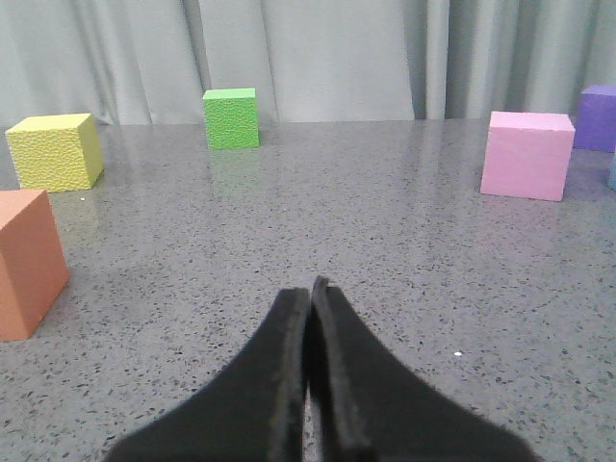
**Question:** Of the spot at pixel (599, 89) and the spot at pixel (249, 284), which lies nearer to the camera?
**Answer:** spot at pixel (249, 284)

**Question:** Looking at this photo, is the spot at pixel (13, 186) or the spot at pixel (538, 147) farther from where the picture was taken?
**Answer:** spot at pixel (13, 186)

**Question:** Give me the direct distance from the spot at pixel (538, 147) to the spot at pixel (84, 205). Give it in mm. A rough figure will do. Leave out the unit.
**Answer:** 385

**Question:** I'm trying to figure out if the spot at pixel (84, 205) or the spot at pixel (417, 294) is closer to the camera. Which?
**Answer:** spot at pixel (417, 294)

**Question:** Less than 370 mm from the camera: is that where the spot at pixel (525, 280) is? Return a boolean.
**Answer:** true

